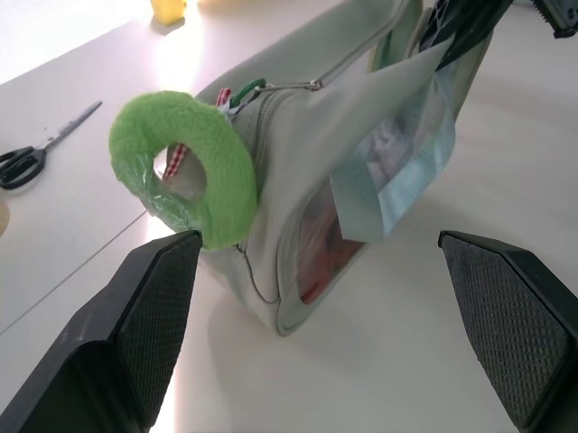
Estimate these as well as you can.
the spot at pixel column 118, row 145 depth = 0.16 m
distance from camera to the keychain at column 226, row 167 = 0.16 m
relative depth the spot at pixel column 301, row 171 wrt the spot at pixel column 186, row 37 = -0.45 m
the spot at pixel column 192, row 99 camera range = 0.16 m
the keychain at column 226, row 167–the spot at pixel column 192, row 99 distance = 0.03 m
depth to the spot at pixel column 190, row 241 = 0.09 m
